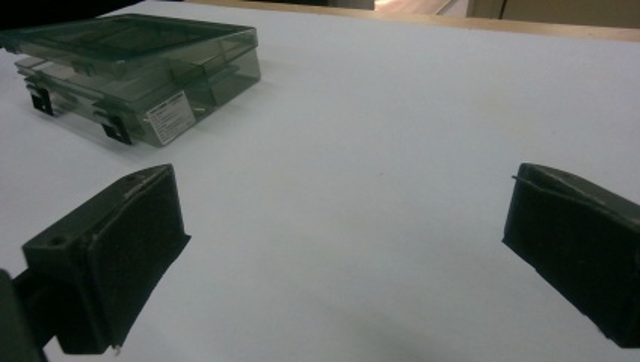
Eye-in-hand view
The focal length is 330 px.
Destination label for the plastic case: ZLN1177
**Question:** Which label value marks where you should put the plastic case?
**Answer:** The plastic case should go to the place labelled ZLN1177.

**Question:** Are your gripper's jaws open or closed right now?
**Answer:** My gripper is open, with a wide gap between its two jaws.

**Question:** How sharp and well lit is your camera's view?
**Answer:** The view is a little soft and grainy, with dim but usable lighting.

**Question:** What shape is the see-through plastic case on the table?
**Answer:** Flat and rectangular

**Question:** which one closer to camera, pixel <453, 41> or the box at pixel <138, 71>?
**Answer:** box at pixel <138, 71>

